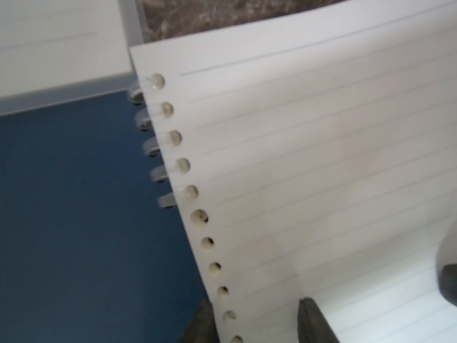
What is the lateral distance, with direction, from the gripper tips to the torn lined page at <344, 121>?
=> 3.7 cm right
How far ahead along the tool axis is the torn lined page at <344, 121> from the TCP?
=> 3.7 cm
